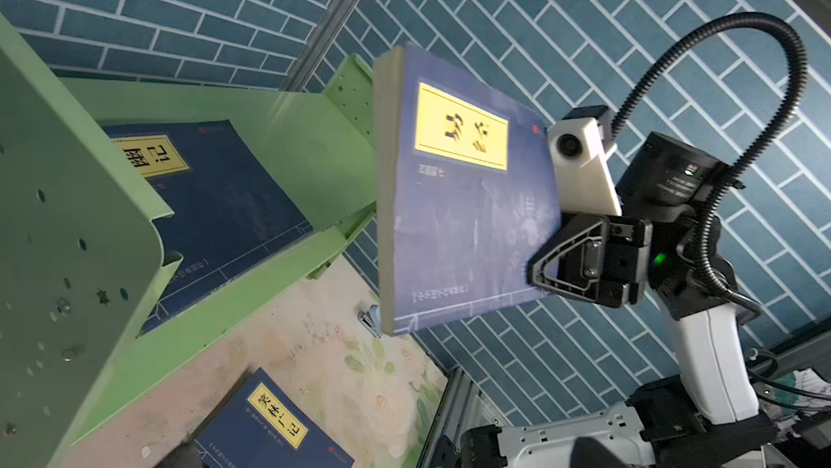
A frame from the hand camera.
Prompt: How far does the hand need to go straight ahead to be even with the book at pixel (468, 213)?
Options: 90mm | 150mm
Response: 150mm

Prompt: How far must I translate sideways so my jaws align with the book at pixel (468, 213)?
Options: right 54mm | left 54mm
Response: right 54mm

